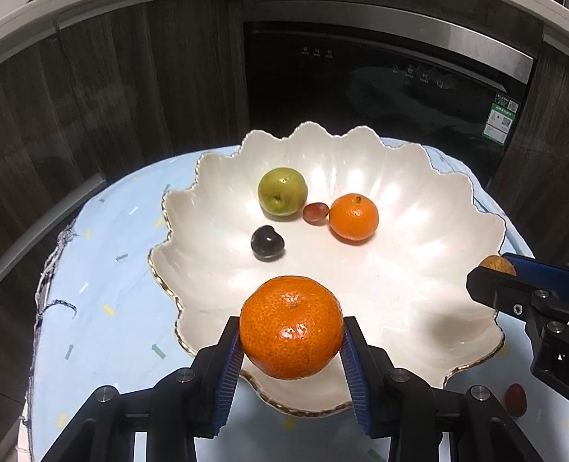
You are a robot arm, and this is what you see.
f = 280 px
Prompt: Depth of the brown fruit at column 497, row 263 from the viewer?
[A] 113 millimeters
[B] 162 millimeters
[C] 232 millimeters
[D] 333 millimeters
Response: [A] 113 millimeters

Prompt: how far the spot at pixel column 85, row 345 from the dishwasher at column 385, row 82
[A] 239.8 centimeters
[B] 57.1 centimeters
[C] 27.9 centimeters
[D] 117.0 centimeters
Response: [B] 57.1 centimeters

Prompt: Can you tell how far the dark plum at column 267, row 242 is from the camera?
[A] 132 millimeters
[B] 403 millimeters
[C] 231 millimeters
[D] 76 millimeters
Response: [C] 231 millimeters

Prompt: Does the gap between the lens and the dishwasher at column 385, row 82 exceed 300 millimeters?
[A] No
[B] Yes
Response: [B] Yes

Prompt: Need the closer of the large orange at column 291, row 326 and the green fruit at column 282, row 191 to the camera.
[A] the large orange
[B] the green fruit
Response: [A] the large orange

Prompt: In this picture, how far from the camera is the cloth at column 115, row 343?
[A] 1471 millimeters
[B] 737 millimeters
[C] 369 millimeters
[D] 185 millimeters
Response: [D] 185 millimeters

